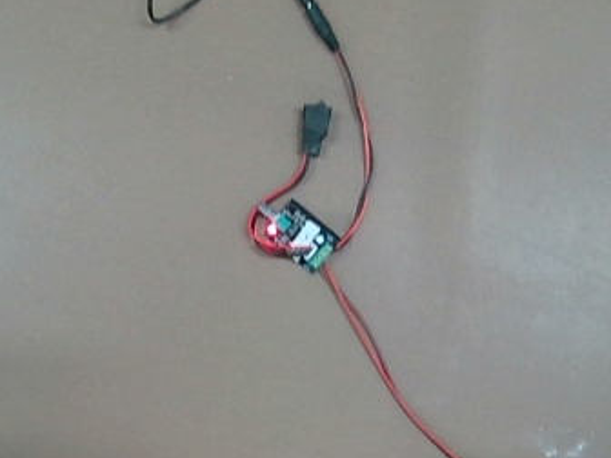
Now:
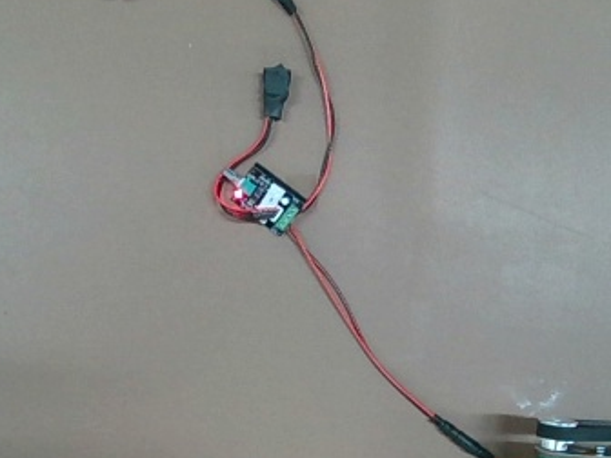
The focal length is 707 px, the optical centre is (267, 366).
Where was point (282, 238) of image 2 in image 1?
[315, 277]
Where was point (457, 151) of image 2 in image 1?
[494, 196]
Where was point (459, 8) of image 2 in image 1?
[502, 53]
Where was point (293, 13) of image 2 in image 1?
[336, 50]
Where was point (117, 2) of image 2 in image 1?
[158, 31]
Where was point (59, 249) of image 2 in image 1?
[87, 277]
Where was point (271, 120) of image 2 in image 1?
[309, 157]
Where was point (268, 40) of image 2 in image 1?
[309, 77]
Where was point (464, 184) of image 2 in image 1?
[500, 229]
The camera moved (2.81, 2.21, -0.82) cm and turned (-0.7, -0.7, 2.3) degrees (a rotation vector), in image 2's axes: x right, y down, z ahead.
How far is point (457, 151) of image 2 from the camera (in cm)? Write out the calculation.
Same point in image 1: (494, 196)
Lens distortion: small
Corrected for the turn = (494, 196) rotated by (0.7, 0.7, -2.3) degrees = (497, 177)
Parallax in x = 497 − 457 = 40 px
Pixels from centre = 497 − 267 = 230 px
Depth = (focal length × move right − pixels from centre × move ahead) ÷ parallax = (707 × 2.81 − 230 × (-0.82)) ÷ 40 = (1986.67 − (-188.6)) ÷ 40 = 2175.27 ÷ 40 = 54.4 cm
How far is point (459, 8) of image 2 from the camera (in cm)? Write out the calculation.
Same point in image 1: (502, 53)
Lens distortion: small
Corrected for the turn = (502, 53) rotated by (0.7, 0.7, -2.3) degrees = (500, 32)
Parallax in x = 500 − 459 = 41 px
Pixels from centre = 500 − 267 = 233 px
Depth = (focal length × move right − pixels from centre × move ahead) ÷ parallax = (707 × 2.81 − 233 × (-0.82)) ÷ 41 = (1986.67 − (-191.06)) ÷ 41 = 2177.73 ÷ 41 = 53.1 cm
